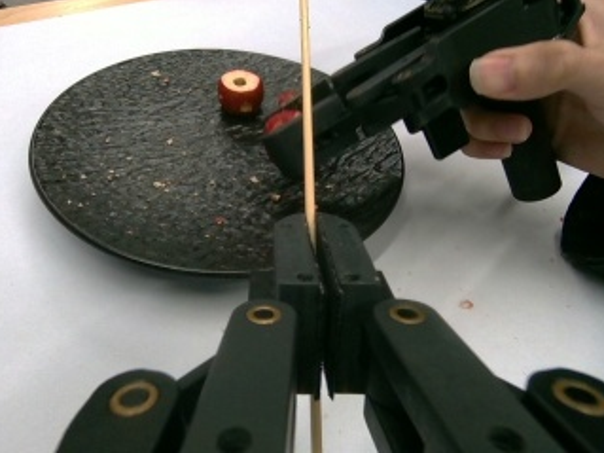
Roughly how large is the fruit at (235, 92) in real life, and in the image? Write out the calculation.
True size: about 2.8 cm
Edges: (218, 92), (262, 92)
Apparent size = 262 - 218 = 44 px
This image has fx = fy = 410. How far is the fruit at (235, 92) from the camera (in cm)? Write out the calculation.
Distance = focal length * true size / apparent size = 410 * 2.8 / 44 = 26.1 cm
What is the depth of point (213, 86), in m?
0.29
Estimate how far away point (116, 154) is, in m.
0.23
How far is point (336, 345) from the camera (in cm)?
8.0
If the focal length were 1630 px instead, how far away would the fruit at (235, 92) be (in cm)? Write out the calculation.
Distance = focal length * true size / apparent size = 1630 * 2.8 / 44 = 103.7 cm
